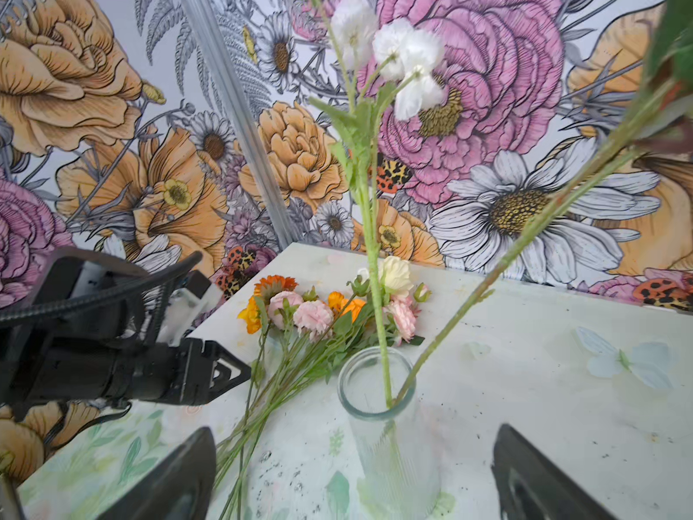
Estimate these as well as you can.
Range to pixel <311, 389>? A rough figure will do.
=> 0.48 m
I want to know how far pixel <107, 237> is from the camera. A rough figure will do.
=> 0.58 m
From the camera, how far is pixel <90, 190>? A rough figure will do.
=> 0.55 m
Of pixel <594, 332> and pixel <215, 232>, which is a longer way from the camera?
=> Pixel <215, 232>
